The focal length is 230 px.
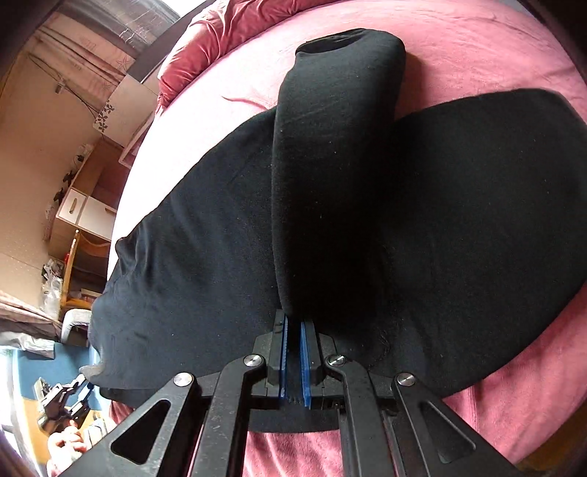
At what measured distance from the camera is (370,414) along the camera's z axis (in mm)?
52

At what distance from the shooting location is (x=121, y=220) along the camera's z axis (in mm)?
455

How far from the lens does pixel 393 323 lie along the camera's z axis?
0.437ft

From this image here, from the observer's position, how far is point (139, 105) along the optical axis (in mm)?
1201

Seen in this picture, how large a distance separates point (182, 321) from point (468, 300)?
24.9 cm

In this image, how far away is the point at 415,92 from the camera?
0.144 metres

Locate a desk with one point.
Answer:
[80,220]

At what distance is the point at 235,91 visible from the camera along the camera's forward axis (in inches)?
13.38

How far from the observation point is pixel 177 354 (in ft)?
0.658

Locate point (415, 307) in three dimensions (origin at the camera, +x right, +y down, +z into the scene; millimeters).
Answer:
(80, 34, 129)

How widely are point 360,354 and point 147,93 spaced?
2057 mm

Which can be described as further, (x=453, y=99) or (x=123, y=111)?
(x=123, y=111)

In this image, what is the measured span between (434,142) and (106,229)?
5.902 feet

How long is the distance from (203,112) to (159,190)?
19.8 centimetres

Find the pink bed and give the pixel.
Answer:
(477, 47)

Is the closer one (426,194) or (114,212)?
(426,194)

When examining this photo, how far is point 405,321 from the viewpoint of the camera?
13.0 centimetres

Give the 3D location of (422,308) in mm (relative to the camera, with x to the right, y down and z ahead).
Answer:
(84, 34, 127)

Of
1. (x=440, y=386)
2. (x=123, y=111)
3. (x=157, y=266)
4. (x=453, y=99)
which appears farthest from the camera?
(x=123, y=111)
